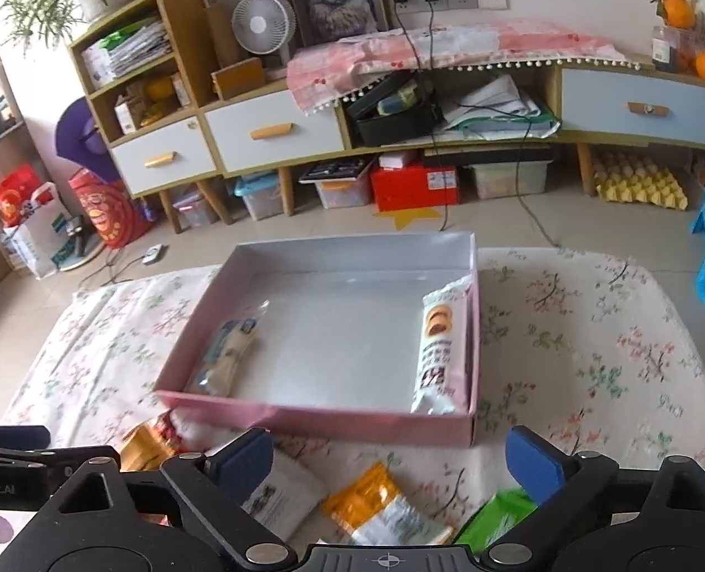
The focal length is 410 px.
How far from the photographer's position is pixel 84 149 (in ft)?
3.869

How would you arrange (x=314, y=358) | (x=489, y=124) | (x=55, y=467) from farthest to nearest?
(x=489, y=124) > (x=314, y=358) > (x=55, y=467)

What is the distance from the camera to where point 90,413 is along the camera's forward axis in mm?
366

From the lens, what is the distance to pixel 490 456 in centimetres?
25.3

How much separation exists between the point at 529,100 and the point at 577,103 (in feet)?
0.423

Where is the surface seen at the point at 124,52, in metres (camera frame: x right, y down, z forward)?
(-0.658, -0.681, 0.917)

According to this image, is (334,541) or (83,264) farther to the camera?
(83,264)

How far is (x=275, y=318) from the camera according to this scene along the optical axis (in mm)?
407

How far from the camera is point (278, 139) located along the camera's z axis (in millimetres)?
1064

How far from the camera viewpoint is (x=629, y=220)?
0.904 m

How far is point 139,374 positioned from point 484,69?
999 mm

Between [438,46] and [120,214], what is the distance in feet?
4.023

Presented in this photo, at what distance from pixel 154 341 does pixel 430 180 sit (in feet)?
2.751

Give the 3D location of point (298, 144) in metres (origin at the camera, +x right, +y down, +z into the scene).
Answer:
(-0.149, -0.381, 1.067)

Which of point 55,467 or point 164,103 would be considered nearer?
point 55,467

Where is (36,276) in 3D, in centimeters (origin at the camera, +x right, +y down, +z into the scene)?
(-153.6, -9.5, 158.3)

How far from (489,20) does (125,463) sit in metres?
1.276

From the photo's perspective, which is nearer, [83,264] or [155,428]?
[155,428]

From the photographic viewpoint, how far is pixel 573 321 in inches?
12.74

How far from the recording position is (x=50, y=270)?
154.4cm

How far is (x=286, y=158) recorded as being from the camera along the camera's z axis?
110.1cm

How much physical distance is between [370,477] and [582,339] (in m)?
0.208

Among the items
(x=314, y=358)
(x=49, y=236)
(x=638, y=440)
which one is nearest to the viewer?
(x=638, y=440)
